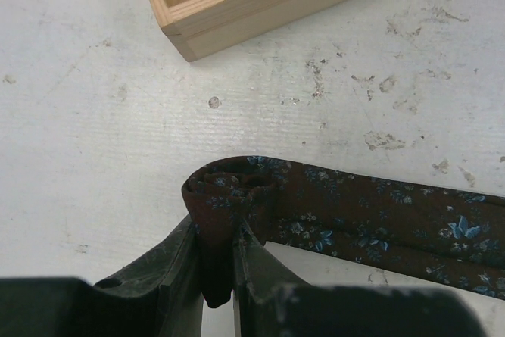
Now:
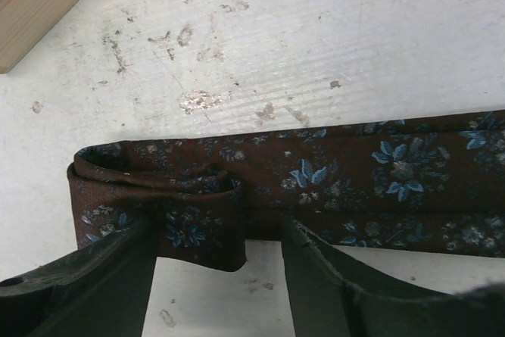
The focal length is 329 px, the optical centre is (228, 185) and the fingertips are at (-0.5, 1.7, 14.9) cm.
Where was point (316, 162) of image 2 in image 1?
[472, 220]
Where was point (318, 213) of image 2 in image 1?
[459, 261]
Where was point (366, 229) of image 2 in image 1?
[497, 282]
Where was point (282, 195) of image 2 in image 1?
[436, 240]
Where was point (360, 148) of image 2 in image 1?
out of view
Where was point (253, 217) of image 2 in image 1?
[402, 254]
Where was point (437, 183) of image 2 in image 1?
out of view
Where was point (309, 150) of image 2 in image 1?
[468, 209]
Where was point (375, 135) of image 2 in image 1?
out of view
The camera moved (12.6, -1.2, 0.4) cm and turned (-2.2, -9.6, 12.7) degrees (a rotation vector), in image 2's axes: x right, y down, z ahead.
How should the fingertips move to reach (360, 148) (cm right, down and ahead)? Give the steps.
Same point in image 1: out of view, so can't triangulate
Depth by eye ≈ 13.8 cm
Right of the camera = (x - centre x) × depth / focal length = (360 - 228) × 13.8 / 329 = 5.5 cm
Down from the camera = (y - centre y) × depth / focal length = (148 - 185) × 13.8 / 329 = -1.6 cm
From the fingertips = (right, down, depth) - fingertips = (5.5, -1.6, 13.8) - (-0.5, 1.7, 14.9) = (6.0, -3.3, -1.1) cm
Between the fingers? no
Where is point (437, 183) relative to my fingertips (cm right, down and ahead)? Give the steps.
Same point in image 1: out of view, so can't triangulate
Depth by eye ≈ 13.1 cm
Right of the camera = (x - centre x) × depth / focal length = (437 - 228) × 13.1 / 329 = 8.3 cm
Down from the camera = (y - centre y) × depth / focal length = (183 - 185) × 13.1 / 329 = -0.1 cm
From the fingertips = (right, down, depth) - fingertips = (8.3, -0.1, 13.1) - (-0.5, 1.7, 14.9) = (8.8, -1.8, -1.8) cm
Between the fingers? no
